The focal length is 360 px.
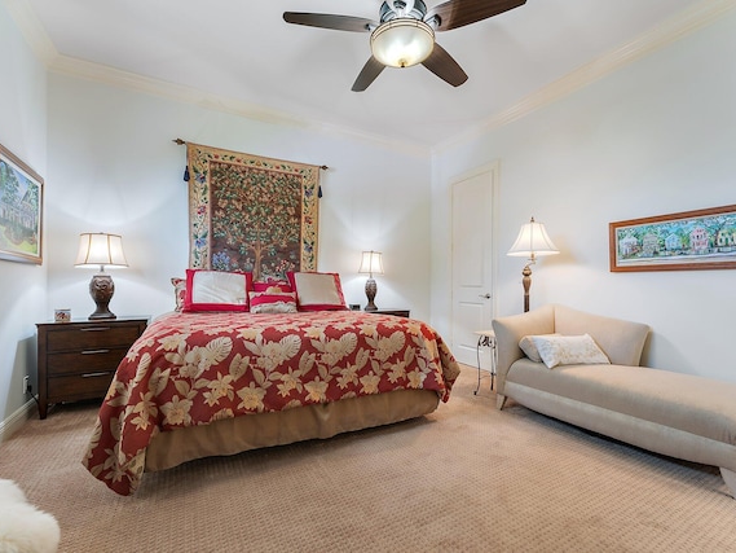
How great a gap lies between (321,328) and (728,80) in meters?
3.06

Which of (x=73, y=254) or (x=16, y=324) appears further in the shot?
(x=73, y=254)

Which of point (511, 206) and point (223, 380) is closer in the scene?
point (223, 380)

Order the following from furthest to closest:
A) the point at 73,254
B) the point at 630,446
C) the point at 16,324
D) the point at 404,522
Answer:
the point at 73,254 > the point at 16,324 > the point at 630,446 > the point at 404,522

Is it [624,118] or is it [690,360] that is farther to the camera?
[624,118]

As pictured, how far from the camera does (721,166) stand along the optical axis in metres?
2.24

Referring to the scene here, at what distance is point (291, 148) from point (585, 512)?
401 cm

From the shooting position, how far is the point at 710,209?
2260 mm

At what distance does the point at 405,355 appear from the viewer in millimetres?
2444

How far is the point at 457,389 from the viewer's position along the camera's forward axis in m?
3.37

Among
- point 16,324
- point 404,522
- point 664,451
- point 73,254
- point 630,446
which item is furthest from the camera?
point 73,254

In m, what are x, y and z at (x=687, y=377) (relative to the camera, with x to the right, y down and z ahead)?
(1.93, 0.61, 2.08)

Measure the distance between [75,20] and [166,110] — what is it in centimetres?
91

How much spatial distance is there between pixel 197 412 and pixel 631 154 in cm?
345

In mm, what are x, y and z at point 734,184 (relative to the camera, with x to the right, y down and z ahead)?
(2323, -583, 2177)

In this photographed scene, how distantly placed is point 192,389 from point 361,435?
43.4 inches

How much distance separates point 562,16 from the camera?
244cm

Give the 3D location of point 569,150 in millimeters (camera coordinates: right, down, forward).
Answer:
(1839, -1141, 3191)

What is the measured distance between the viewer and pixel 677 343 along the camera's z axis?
2417 mm

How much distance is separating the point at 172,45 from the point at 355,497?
3474 mm

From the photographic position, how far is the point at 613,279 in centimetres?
282

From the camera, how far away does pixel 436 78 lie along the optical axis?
3.21 m

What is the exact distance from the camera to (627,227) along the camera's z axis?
272 centimetres
